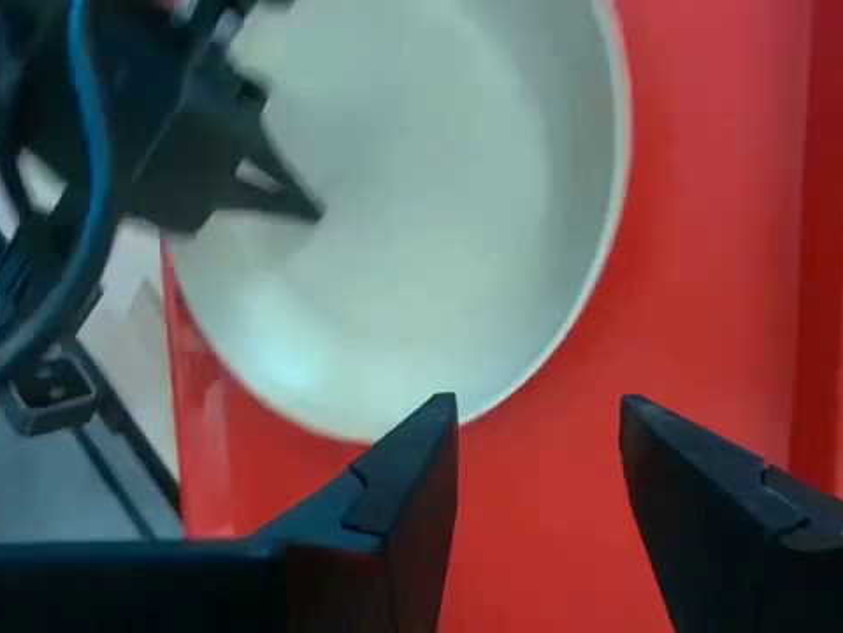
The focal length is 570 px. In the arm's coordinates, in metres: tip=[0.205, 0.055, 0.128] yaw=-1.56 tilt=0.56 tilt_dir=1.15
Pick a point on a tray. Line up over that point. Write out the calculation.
Tray: at (722, 331)
Spot straight below the gripper: (691, 325)
Offset right in the image ≈ 0.011 m
Offset up in the image ≈ -0.002 m
Image right, in the arm's axes = (cos(yaw), sin(yaw)) = (cos(-1.56), sin(-1.56)) = (0.011, -1.000)
Image up, in the arm's axes = (-sin(yaw), cos(yaw)) = (1.000, 0.011)
Move = offset right × image right + offset up × image up = 0.011 × (0.011, -1.000) + (-0.002) × (1.000, 0.011) = (-0.002, -0.011) m
New position = tip + move = (0.205, 0.055) + (-0.002, -0.011) = (0.203, 0.044) m
Distance to move = √((-0.002)² + (-0.011)²) = 0.011 m
Already lined up (within 0.02 m)? 0.011 < 0.02, so yes
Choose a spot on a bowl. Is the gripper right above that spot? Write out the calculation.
Bowl: at (450, 108)
Spot straight below the gripper: (691, 325)
Offset right in the image ≈ -0.108 m
Offset up in the image ≈ 0.091 m
Image right, in the arm's axes = (cos(yaw), sin(yaw)) = (cos(-1.56), sin(-1.56)) = (0.011, -1.000)
Image up, in the arm's axes = (-sin(yaw), cos(yaw)) = (1.000, 0.011)
Move = offset right × image right + offset up × image up = -0.108 × (0.011, -1.000) + 0.091 × (1.000, 0.011) = (0.090, 0.109) m
New position = tip + move = (0.205, 0.055) + (0.090, 0.109) = (0.295, 0.164) m
Distance to move = √(0.090² + 0.109²) = 0.141 m
Lined up (within 0.02 m)? 0.141 ≥ 0.02, so no
